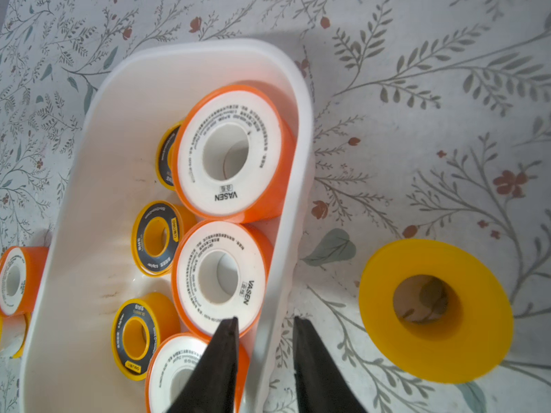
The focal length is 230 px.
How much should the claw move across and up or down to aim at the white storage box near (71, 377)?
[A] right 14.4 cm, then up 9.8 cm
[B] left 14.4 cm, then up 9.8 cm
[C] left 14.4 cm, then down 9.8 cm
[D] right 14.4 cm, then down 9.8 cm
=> C
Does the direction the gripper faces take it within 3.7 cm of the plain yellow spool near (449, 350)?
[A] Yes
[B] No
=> B
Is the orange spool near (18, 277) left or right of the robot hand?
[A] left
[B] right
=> A
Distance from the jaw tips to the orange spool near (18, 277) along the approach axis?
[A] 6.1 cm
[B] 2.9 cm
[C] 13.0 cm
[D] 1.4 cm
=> C
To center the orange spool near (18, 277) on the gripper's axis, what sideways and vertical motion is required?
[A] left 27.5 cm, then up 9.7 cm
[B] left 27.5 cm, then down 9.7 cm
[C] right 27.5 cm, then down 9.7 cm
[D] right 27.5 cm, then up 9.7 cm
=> B
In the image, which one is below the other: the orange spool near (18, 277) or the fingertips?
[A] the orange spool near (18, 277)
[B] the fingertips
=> B
